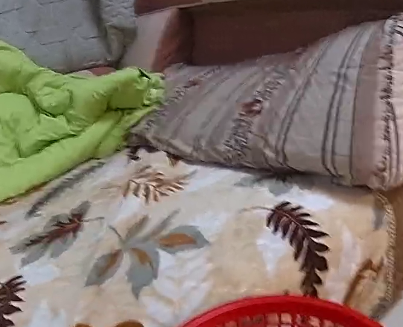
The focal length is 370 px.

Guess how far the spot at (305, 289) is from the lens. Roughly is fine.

37 centimeters

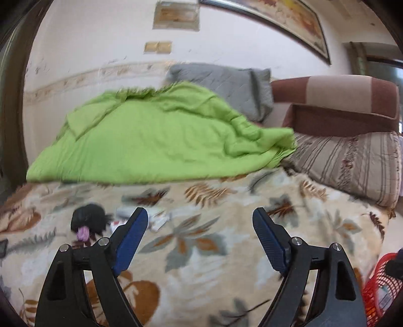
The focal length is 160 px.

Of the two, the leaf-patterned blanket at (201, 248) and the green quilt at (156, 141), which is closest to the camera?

the leaf-patterned blanket

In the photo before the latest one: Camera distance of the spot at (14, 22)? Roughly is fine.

91 centimeters

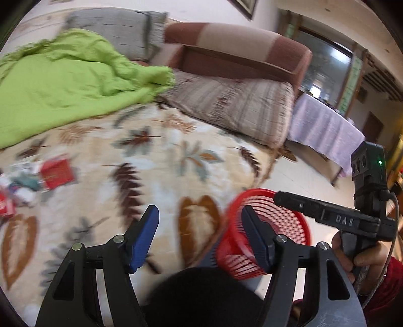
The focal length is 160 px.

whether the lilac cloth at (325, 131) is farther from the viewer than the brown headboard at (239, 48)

yes

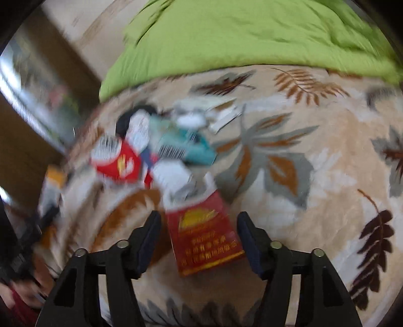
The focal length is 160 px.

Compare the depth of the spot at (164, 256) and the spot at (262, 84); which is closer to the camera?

the spot at (164, 256)

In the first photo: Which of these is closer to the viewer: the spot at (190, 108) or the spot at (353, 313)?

the spot at (353, 313)

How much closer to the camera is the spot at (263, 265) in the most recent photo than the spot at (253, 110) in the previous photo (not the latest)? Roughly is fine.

47 centimeters

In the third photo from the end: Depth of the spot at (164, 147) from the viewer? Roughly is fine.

58 centimeters

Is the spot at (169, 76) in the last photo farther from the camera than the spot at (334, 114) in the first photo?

no

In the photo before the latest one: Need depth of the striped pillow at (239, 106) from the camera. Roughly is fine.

56 centimeters

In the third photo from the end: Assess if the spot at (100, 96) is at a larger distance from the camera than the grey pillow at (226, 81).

no

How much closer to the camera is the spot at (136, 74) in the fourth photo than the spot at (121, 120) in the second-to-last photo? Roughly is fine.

6 centimeters

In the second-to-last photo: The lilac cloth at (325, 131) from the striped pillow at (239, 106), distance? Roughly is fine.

146 centimeters

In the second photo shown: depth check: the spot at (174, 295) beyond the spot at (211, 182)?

no

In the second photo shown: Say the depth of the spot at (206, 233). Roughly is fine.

29 centimeters

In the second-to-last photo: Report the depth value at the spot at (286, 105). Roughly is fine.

50 centimeters

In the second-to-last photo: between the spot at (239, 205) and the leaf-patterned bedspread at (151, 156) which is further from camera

the leaf-patterned bedspread at (151, 156)

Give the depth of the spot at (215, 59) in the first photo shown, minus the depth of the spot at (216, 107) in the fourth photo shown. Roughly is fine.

83 centimeters

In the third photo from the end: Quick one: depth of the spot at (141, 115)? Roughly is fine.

62 centimeters

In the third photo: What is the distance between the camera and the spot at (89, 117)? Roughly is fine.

44 centimeters

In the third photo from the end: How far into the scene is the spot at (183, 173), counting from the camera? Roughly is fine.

52 centimeters

